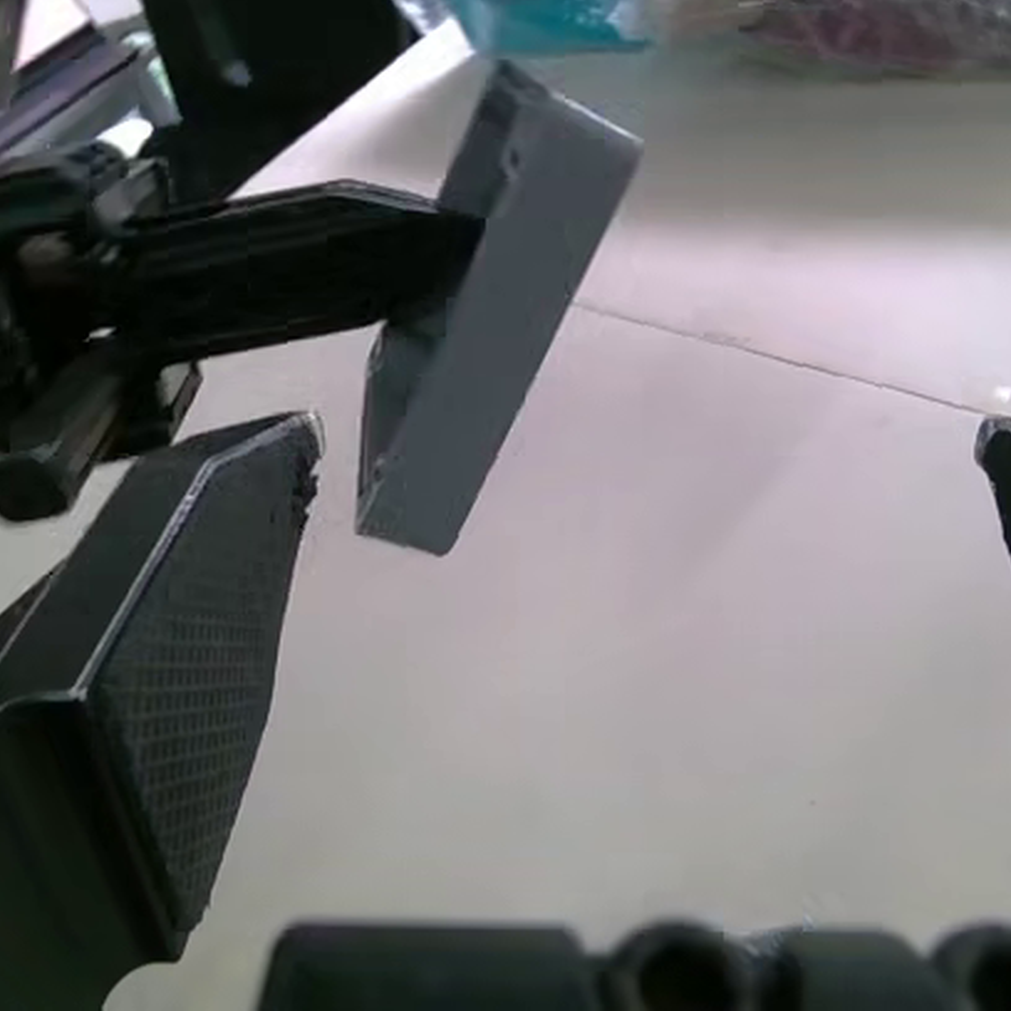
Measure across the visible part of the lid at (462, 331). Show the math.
Physical size ≈ 9.1 cm
Opposite edges: (364, 536), (573, 103)
Size in pixels = √((573 - 364)² + (536 - 103)²) = 481 px
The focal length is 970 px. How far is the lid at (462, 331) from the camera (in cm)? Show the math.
Distance = focal length · physical size / size in pixels = 970 · 9.1 / 481 = 18.4 cm
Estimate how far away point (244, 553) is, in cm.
8.3
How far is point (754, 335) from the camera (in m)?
0.34
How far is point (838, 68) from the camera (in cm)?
42.9
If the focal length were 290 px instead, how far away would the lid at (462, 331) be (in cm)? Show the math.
Distance = focal length · physical size / size in pixels = 290 · 9.1 / 481 = 5.5 cm
